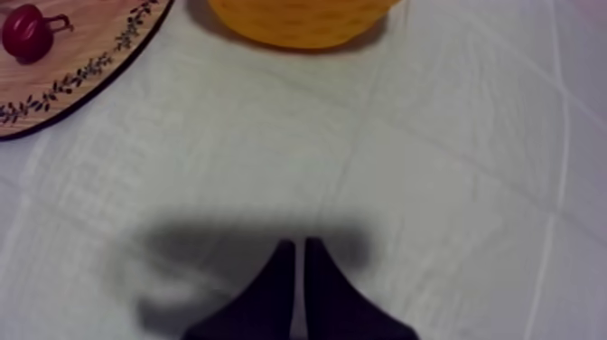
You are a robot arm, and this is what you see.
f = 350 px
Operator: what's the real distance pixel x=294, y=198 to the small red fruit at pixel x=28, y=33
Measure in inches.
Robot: It comes to 10.3 inches.
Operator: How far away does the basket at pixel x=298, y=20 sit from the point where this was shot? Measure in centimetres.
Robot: Roughly 22.8 centimetres from the viewpoint.
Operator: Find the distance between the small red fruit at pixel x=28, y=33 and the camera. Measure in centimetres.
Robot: It's roughly 20.2 centimetres from the lens.
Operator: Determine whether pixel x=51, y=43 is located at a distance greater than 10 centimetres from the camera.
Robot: Yes
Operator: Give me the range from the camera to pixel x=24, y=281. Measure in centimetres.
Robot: Depth: 18.8 centimetres.
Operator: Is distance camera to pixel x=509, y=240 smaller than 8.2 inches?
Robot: No
